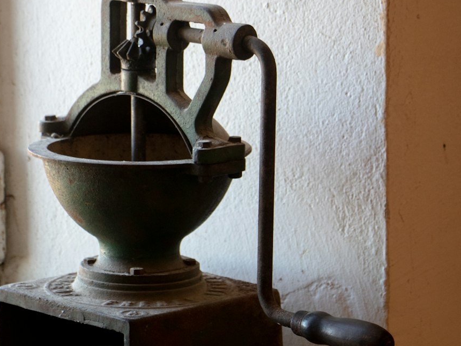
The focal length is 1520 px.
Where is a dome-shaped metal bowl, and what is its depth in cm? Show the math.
Pixel: (131, 196)
Endpoints: (29, 149), (196, 226)
Size in the image = sqrt((196 - 29)^2 + (226 - 149)^2) = 184 px
Physical size: about 17.7 cm
Distance = focal length * physical size / size in the image = 1520 * 17.7 / 184 = 146.2 cm
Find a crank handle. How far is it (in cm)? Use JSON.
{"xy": [343, 334], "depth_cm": 130.4}
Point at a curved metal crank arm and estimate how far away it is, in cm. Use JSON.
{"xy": [298, 321], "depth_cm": 135.0}
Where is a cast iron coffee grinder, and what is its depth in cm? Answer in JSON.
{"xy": [143, 226], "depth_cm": 146.1}
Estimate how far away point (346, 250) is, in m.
1.53
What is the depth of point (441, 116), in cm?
153.8
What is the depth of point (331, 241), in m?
1.54
